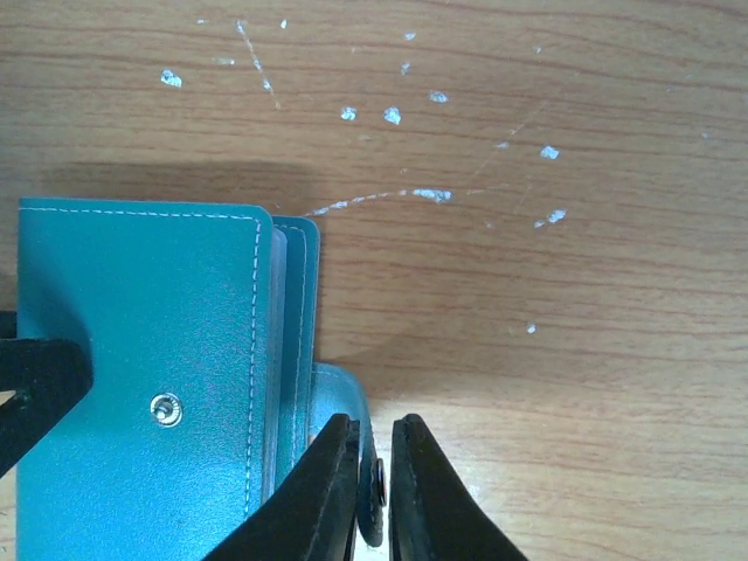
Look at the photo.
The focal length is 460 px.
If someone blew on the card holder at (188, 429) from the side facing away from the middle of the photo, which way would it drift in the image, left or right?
Right
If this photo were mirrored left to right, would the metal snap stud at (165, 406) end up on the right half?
Yes
